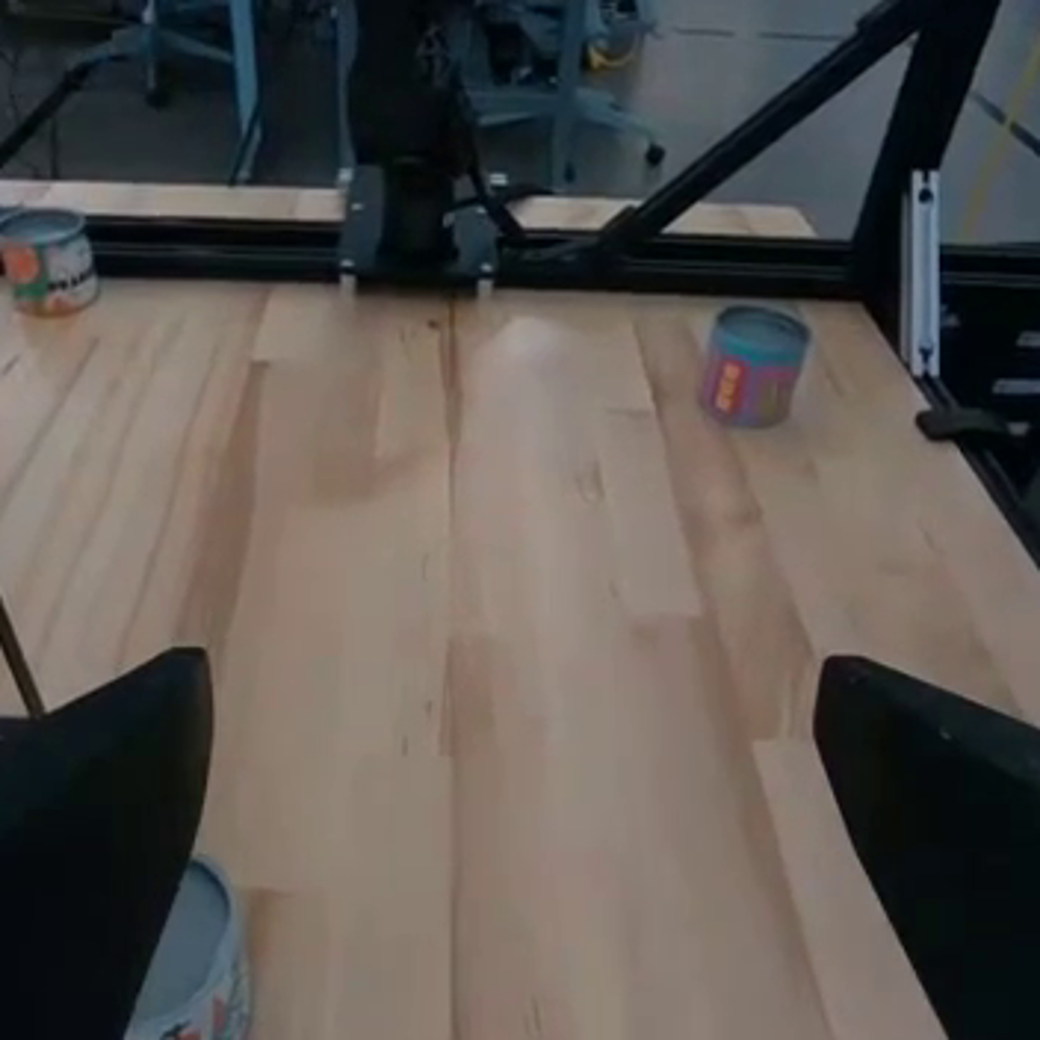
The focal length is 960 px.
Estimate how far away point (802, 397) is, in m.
0.666
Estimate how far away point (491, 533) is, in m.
0.545
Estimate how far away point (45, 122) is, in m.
3.504
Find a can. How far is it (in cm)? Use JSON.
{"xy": [39, 234], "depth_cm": 68.9}
